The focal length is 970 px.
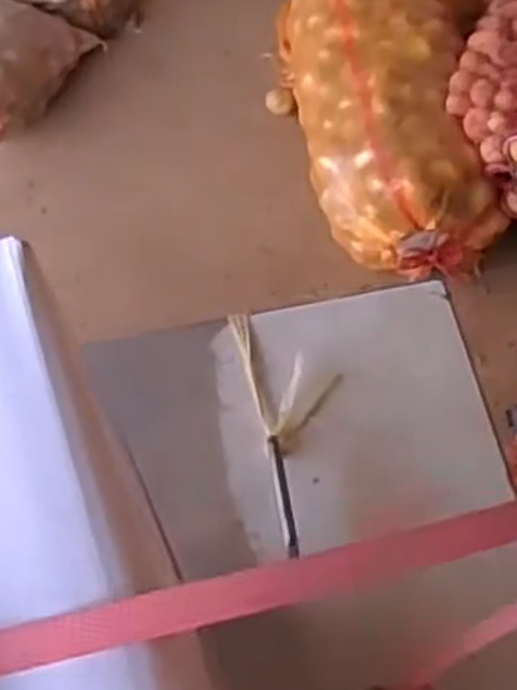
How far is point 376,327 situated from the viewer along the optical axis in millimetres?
763

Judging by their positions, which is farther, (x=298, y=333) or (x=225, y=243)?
(x=225, y=243)

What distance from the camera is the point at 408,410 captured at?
72.7 centimetres

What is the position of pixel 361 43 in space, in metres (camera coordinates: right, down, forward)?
(0.179, -0.527, 1.644)

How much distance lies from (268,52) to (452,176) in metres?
0.628

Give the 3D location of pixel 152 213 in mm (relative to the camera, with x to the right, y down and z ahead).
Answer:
(-197, -245, 1803)

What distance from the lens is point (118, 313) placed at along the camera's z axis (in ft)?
5.534

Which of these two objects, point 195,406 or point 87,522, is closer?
point 87,522

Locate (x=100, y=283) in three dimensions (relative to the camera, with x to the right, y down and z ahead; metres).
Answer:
(-0.278, -0.109, 1.725)

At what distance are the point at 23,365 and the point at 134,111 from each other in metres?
1.669

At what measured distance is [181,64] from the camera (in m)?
1.957

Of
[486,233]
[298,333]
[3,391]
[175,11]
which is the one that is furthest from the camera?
[175,11]

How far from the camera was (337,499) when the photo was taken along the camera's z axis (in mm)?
699

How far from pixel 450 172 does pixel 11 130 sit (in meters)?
0.845

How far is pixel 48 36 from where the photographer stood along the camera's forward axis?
1840 millimetres

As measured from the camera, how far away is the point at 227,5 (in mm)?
2045

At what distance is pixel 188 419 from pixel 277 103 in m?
1.249

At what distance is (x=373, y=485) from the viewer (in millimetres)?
702

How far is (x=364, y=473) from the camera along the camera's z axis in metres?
0.708

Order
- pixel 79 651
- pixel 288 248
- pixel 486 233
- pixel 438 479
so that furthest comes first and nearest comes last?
pixel 288 248 > pixel 486 233 > pixel 438 479 > pixel 79 651

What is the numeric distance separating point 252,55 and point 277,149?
261 millimetres

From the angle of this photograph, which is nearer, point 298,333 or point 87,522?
point 87,522

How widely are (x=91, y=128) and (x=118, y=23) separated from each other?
273 millimetres
